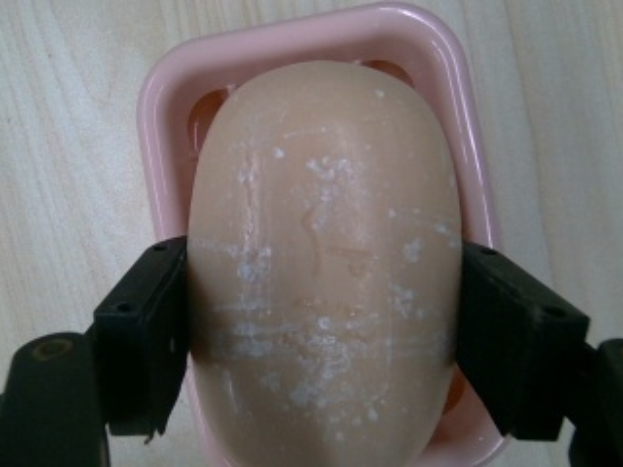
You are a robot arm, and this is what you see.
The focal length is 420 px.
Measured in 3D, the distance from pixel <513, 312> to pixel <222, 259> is 49 millimeters.
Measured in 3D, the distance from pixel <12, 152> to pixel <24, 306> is 52 millimeters.
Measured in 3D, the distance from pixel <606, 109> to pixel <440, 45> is 72 millimeters.
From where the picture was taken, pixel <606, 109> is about 144 millimeters away.
